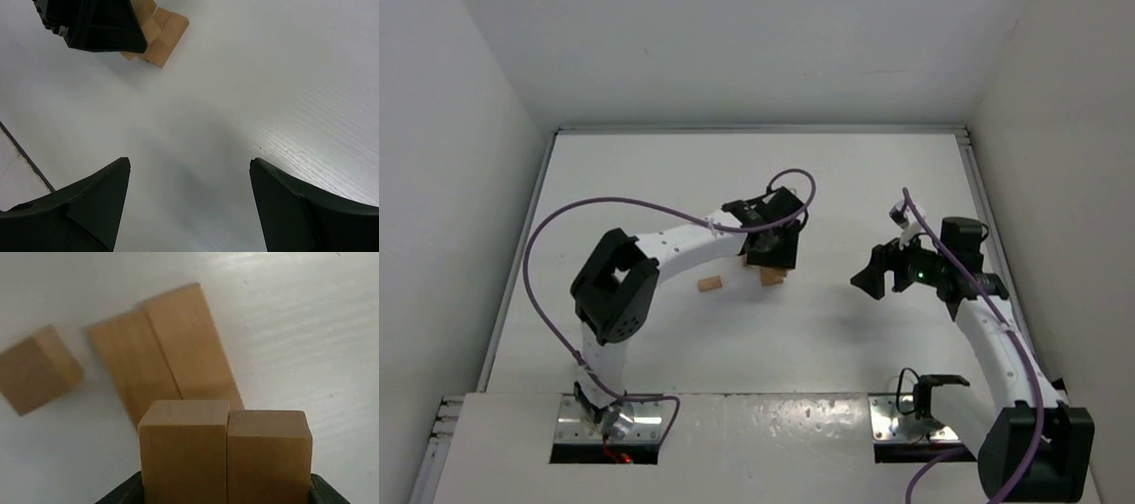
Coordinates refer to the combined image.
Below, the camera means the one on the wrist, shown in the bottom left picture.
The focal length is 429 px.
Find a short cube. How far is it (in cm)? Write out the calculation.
Position in the image: (32, 369)
Opposite edges: (0, 391), (69, 351)
Size in pixels = sqrt((69 - 0)**2 + (391 - 351)**2) = 80 px
Actual size ~ 3.2 cm
Depth = focal length * actual size / size in pixels = 429 * 3.2 / 80 = 17.2 cm
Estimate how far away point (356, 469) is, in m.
0.233
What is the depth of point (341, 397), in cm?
21.5
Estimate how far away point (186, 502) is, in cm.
13.0
